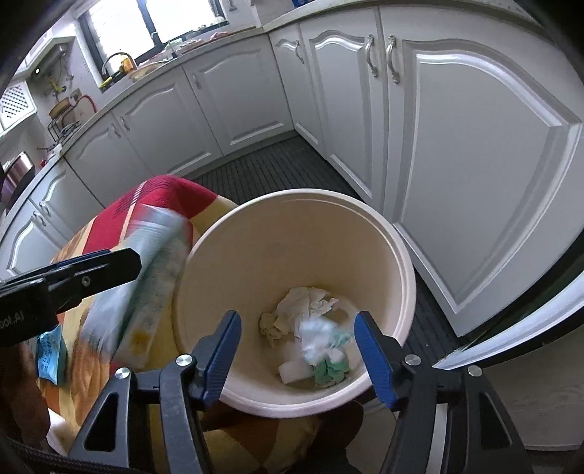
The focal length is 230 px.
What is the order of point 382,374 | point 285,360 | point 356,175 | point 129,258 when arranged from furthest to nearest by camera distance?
1. point 356,175
2. point 285,360
3. point 129,258
4. point 382,374

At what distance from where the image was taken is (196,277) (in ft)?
0.882

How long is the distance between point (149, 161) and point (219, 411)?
139.3cm

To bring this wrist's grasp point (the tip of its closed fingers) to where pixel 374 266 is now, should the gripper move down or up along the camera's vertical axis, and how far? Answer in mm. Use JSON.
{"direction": "up", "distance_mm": 27}

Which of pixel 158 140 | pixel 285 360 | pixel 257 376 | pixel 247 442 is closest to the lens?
pixel 247 442

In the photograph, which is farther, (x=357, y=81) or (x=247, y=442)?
(x=357, y=81)

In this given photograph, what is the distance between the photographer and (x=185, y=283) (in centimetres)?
24.8

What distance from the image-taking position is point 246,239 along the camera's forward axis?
1.059 ft

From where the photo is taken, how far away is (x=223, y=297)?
32.3cm

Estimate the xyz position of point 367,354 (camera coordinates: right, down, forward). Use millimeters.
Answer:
(34, 44, 94)

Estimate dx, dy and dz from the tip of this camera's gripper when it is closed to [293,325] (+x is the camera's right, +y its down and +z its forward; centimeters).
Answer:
(-0.2, 8.5, 27.3)

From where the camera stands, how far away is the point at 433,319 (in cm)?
53.5

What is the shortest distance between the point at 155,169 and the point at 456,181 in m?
1.457

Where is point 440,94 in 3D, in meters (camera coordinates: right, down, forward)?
(0.239, -0.270, 0.232)

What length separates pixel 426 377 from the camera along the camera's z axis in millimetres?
62

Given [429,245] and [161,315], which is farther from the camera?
[429,245]

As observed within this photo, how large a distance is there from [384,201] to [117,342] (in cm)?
70.0

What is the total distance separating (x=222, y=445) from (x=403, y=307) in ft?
0.698

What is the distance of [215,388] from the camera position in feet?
0.234

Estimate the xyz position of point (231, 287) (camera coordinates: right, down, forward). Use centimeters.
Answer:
(-9.6, 4.3, 33.8)

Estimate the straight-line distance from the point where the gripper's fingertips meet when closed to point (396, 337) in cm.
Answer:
9.6

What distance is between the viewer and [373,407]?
444mm

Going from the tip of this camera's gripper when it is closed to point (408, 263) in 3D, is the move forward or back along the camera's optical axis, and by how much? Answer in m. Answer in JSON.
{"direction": "forward", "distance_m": 0.070}

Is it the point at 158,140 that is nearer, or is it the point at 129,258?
the point at 129,258

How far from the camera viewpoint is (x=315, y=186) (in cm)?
96.3

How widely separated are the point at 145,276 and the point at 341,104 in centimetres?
70.3

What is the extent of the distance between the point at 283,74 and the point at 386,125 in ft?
2.733
